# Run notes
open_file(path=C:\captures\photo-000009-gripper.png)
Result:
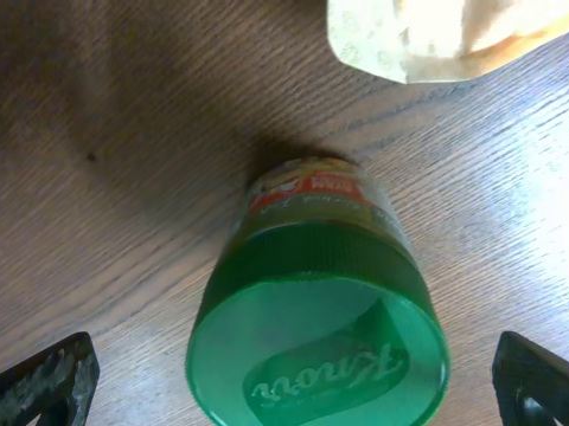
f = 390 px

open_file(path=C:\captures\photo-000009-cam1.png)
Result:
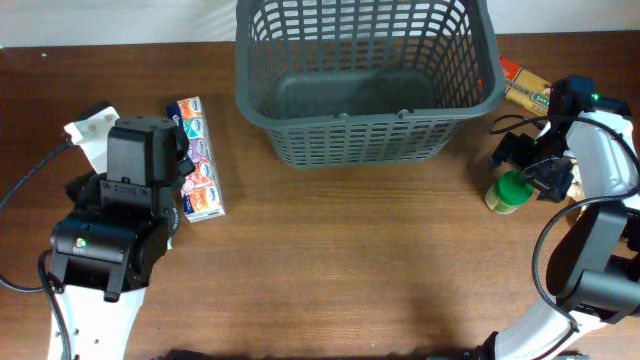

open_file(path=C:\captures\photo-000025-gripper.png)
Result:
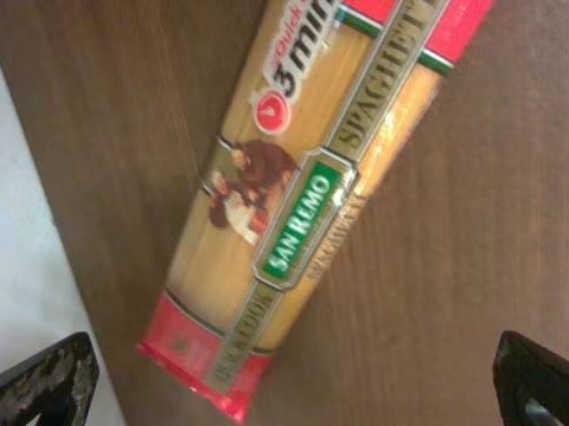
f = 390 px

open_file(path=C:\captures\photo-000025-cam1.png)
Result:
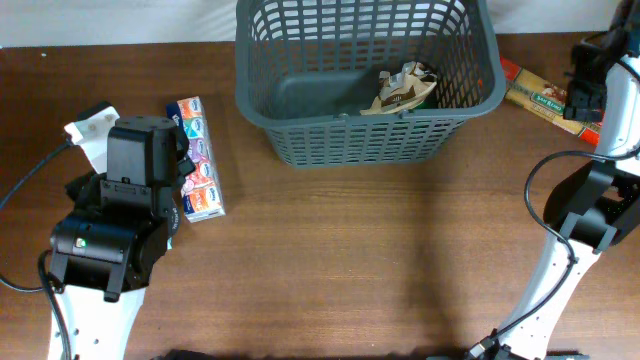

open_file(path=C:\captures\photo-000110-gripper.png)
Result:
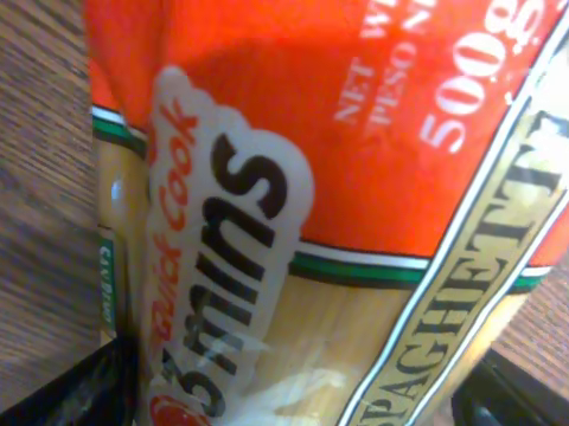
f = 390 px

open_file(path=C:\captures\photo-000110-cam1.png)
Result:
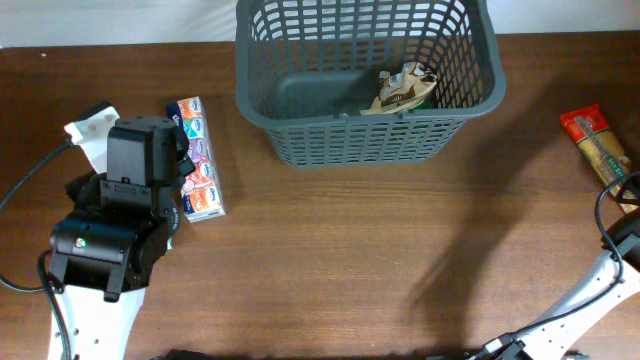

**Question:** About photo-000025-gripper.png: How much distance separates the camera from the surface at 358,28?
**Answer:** 149 mm.

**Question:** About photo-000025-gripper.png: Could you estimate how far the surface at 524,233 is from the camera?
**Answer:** The camera is 179 mm from the surface at 524,233.

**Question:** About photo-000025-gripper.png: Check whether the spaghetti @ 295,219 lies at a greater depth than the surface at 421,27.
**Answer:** Yep.

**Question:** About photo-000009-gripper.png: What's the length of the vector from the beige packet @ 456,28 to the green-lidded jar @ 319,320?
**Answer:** Approximately 89 mm.

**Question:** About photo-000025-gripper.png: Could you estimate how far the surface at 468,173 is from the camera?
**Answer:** It's 180 mm away.

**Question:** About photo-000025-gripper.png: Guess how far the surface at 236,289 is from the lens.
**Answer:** It's 220 mm away.

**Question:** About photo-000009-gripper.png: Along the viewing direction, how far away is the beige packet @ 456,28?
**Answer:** Its depth is about 106 mm.

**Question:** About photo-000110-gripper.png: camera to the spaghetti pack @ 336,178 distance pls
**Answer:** About 51 mm from the camera.

